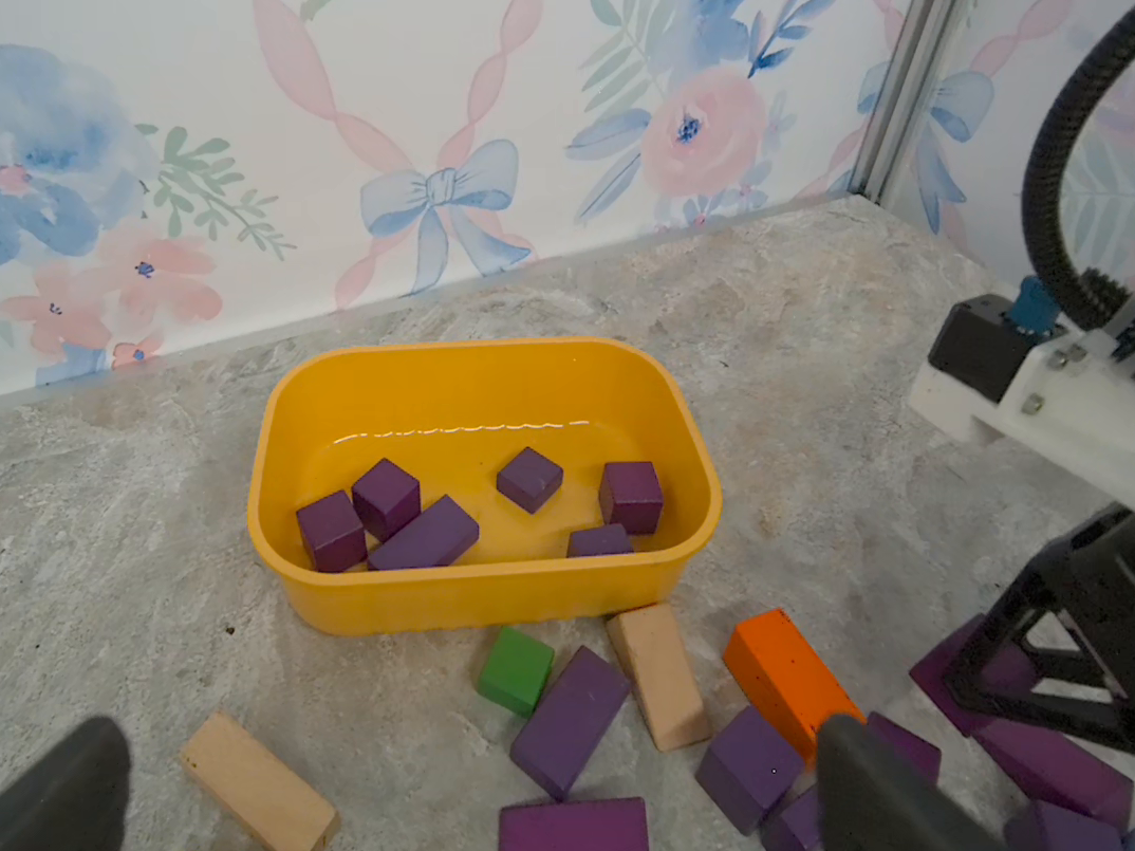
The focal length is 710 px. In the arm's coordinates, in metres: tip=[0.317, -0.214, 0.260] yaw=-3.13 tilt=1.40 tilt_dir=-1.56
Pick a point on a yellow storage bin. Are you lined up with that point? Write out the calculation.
Yellow storage bin: pixel (442, 409)
Where the gripper would land if it went straight down: below the image
Offset right in the image ≈ -0.018 m
Offset up in the image ≈ 0.305 m
Image right, in the arm's axes = (cos(yaw), sin(yaw)) = (cos(-3.13), sin(-3.13)) = (-1.000, -0.012)
Image up, in the arm's axes = (-sin(yaw), cos(yaw)) = (0.012, -1.000)
Move = offset right × image right + offset up × image up = -0.018 × (-1.000, -0.012) + 0.305 × (0.012, -1.000) = (0.022, -0.305) m
New position = tip + move = (0.317, -0.214) + (0.022, -0.305) = (0.339, -0.519) m
Length of the move = √(0.022² + (-0.305)²) = 0.306 m
Lined up (within 0.02 m)? 0.306 ≥ 0.02, so no
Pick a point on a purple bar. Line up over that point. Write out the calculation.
Purple bar: pixel (442, 532)
Where the gripper would land if it went straight down: below the image
Offset right in the image ≈ -0.016 m
Offset up in the image ≈ 0.210 m
Image right, in the arm's axes = (cos(yaw), sin(yaw)) = (cos(-3.13), sin(-3.13)) = (-1.000, -0.012)
Image up, in the arm's axes = (-sin(yaw), cos(yaw)) = (0.012, -1.000)
Move = offset right × image right + offset up × image up = -0.016 × (-1.000, -0.012) + 0.210 × (0.012, -1.000) = (0.019, -0.210) m
New position = tip + move = (0.317, -0.214) + (0.019, -0.210) = (0.336, -0.424) m
Length of the move = √(0.019² + (-0.210)²) = 0.211 m
Lined up before moving (within 0.02 m)? 0.211 ≥ 0.02, so no
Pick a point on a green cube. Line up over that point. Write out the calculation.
Green cube: pixel (520, 660)
Where the gripper would land if it went straight down: below the image
Offset right in the image ≈ 0.026 m
Offset up in the image ≈ 0.147 m
Image right, in the arm's axes = (cos(yaw), sin(yaw)) = (cos(-3.13), sin(-3.13)) = (-1.000, -0.012)
Image up, in the arm's axes = (-sin(yaw), cos(yaw)) = (0.012, -1.000)
Move = offset right × image right + offset up × image up = 0.026 × (-1.000, -0.012) + 0.147 × (0.012, -1.000) = (-0.024, -0.147) m
New position = tip + move = (0.317, -0.214) + (-0.024, -0.147) = (0.293, -0.361) m
Length of the move = √((-0.024)² + (-0.147)²) = 0.149 m
Lined up before moving (within 0.02 m)? 0.149 ≥ 0.02, so no
